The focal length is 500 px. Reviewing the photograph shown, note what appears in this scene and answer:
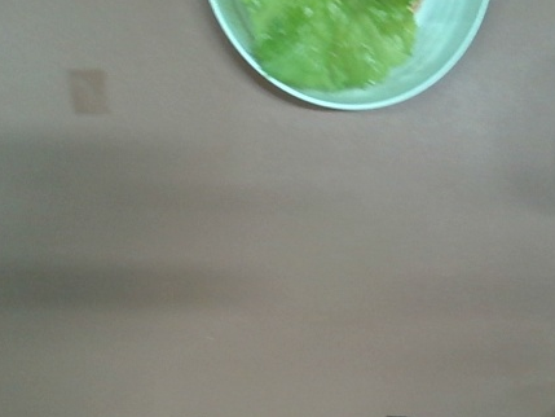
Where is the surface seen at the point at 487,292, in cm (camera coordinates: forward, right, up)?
(41.5, 18.1, -7.2)

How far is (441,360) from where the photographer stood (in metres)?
0.423

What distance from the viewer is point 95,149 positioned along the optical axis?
0.370m

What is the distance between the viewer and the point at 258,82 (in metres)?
0.371

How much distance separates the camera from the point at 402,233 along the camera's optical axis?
1.311 feet

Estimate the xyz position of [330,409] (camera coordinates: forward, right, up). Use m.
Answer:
(0.423, 0.046, -0.176)

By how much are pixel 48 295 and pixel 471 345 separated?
1.143ft

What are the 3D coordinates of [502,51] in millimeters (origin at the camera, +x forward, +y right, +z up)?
(379, 173, 121)

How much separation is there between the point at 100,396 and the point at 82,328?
60 mm

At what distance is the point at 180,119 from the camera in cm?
37.1

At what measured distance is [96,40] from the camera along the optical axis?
35.8 centimetres

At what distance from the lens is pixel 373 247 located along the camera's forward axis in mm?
399

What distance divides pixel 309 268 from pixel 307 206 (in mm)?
50

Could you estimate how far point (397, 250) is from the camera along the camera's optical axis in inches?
15.81

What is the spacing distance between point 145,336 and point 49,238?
0.100 metres

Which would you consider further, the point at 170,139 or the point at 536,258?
the point at 536,258

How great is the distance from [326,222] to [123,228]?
152 millimetres

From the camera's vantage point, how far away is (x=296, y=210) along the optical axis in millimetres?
389

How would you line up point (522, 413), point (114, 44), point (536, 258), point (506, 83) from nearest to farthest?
point (114, 44) → point (506, 83) → point (536, 258) → point (522, 413)

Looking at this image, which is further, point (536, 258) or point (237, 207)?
point (536, 258)

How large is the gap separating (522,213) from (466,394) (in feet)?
0.563

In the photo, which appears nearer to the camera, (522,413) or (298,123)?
(298,123)

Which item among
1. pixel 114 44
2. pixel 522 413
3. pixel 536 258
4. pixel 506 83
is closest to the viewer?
pixel 114 44
